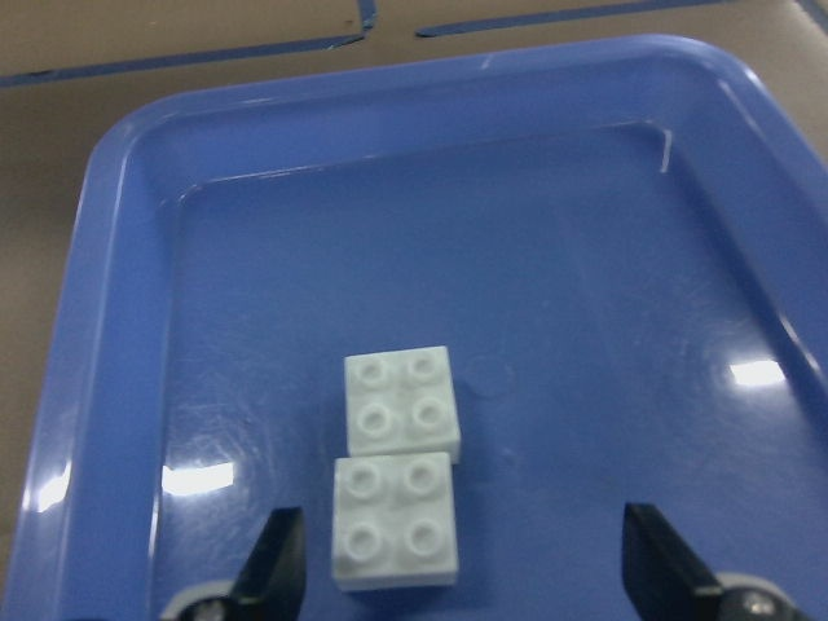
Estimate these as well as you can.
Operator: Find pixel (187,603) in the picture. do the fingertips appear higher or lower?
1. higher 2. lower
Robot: 1
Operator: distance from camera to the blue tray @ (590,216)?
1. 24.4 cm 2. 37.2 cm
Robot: 1
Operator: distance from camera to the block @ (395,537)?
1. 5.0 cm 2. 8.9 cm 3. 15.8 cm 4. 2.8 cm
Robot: 3
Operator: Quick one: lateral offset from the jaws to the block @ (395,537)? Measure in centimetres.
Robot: 1.7 cm to the left
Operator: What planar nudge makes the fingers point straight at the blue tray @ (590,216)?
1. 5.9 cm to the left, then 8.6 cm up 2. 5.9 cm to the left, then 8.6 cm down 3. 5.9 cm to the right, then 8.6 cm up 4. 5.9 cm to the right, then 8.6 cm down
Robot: 3
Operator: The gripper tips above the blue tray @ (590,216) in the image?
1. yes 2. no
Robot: 2
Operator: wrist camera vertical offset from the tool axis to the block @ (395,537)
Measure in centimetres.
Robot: 0.2 cm down
